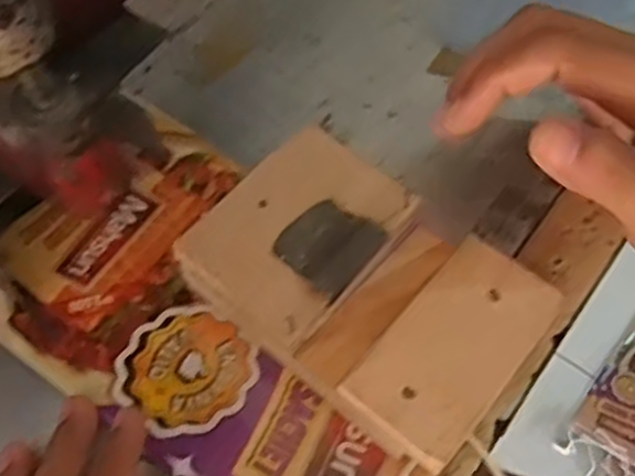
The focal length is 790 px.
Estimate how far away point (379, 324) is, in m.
0.28
